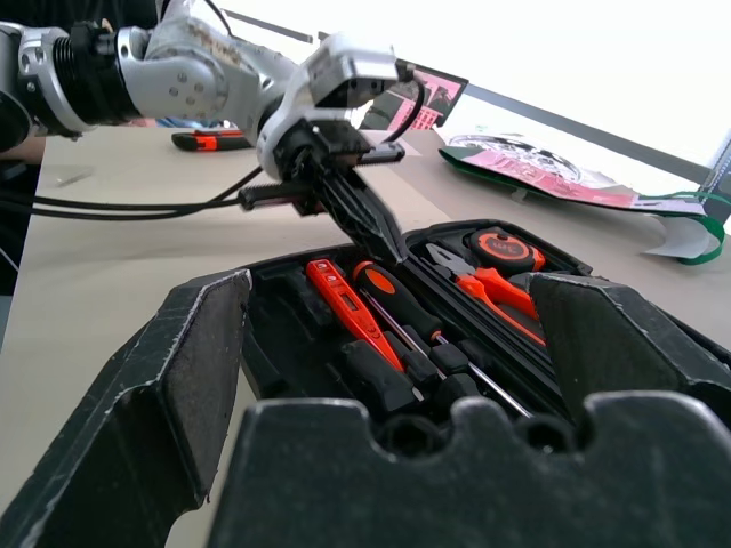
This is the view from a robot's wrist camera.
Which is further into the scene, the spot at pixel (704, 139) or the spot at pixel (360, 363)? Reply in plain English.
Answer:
The spot at pixel (704, 139), it's more distant.
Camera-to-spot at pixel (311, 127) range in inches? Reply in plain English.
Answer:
Its depth is about 11.4 in.
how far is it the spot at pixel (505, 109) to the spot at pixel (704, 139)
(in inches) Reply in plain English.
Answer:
I'd say 15.0 in.
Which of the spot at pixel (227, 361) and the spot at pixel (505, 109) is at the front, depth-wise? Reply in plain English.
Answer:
Closer: the spot at pixel (227, 361)
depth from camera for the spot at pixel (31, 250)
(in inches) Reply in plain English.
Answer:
Approximately 12.8 in.
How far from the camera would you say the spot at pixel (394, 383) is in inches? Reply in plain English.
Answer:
9.5 in, roughly.
